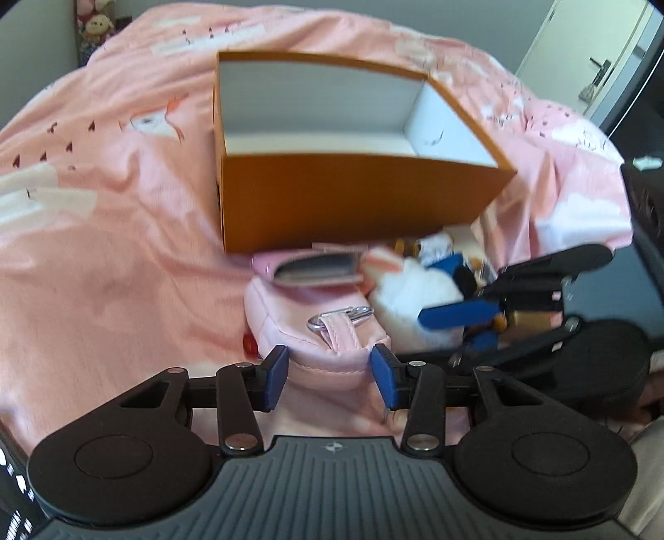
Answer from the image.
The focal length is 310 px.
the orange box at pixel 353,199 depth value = 253 mm
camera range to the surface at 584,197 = 297 mm
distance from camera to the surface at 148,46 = 456 mm
